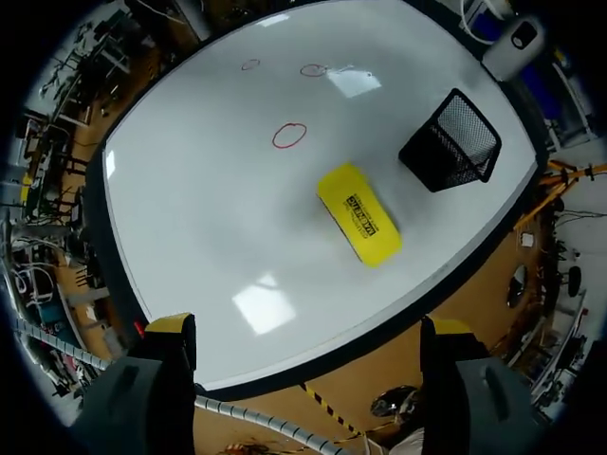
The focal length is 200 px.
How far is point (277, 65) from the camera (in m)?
0.229
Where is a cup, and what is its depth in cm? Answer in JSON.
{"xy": [449, 141], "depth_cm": 12.8}
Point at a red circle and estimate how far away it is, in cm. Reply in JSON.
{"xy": [289, 136], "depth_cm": 23.0}
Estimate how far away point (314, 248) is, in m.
0.230
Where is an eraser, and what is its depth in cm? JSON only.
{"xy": [358, 228], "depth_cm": 20.2}
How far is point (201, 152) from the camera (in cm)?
23.7
